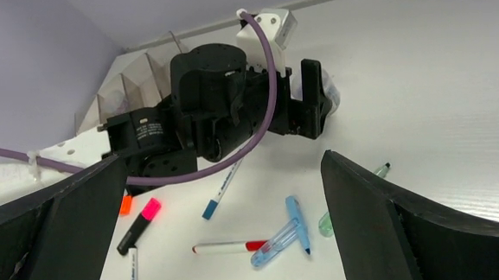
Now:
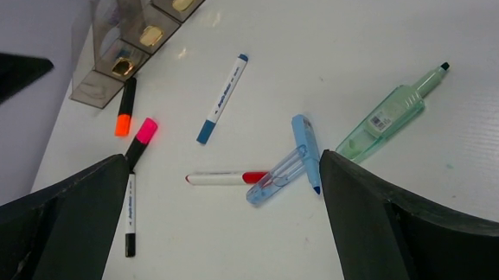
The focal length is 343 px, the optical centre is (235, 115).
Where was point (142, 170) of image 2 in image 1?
[145, 244]
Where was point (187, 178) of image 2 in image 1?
[193, 249]
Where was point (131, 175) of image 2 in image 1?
[133, 249]
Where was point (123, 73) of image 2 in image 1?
hidden
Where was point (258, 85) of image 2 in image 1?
[254, 174]
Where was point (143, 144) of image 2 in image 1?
[148, 220]
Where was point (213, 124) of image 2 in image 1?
[216, 204]
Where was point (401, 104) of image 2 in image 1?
hidden
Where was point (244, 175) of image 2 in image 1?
[247, 244]
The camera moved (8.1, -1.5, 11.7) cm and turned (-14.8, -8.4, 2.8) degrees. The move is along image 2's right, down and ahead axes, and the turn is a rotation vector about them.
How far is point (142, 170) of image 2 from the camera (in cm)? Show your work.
In image 1: (145, 244)
Lens distortion: small
Corrected for the turn = (145, 244) rotated by (14.8, 8.4, -2.8) degrees = (205, 151)
Shift in x = 205 - 142 = 63 px
Pixels from centre = 205 - 235 = -30 px
Depth = (focal length * move right - pixels from centre * move ahead) / shift = (343 * 8.1 - (-30) * 11.7) / 63 = (2778.3 - (-351)) / 63 = 3129.3 / 63 = 49.7 cm
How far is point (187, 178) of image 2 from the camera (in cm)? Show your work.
In image 1: (193, 249)
Lens distortion: small
Corrected for the turn = (193, 249) rotated by (14.8, 8.4, -2.8) degrees = (249, 154)
Shift in x = 249 - 187 = 62 px
Pixels from centre = 249 - 235 = 14 px
Depth = (focal length * move right - pixels from centre * move ahead) / shift = (343 * 8.1 - 14 * 11.7) / 62 = (2778.3 - 163.8) / 62 = 2614.5 / 62 = 42.2 cm
